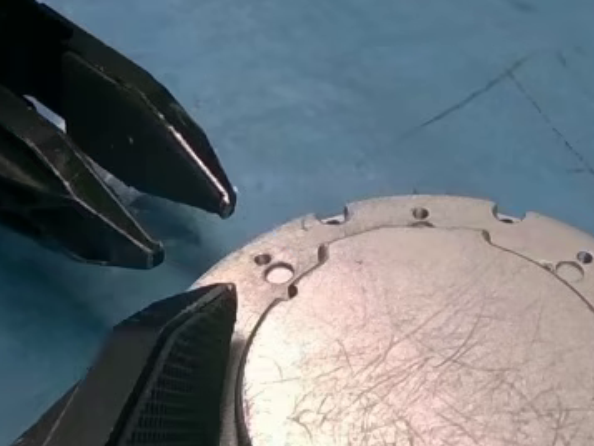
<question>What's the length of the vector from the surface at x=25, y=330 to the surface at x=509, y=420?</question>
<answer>around 111 millimetres</answer>
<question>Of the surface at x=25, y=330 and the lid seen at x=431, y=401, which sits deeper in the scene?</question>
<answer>the surface at x=25, y=330</answer>
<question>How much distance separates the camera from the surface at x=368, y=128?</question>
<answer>around 210 millimetres</answer>
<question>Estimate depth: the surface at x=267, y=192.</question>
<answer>around 189 millimetres</answer>
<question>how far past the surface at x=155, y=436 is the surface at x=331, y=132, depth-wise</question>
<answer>around 136 millimetres</answer>
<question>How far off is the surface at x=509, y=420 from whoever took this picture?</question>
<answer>around 86 millimetres</answer>
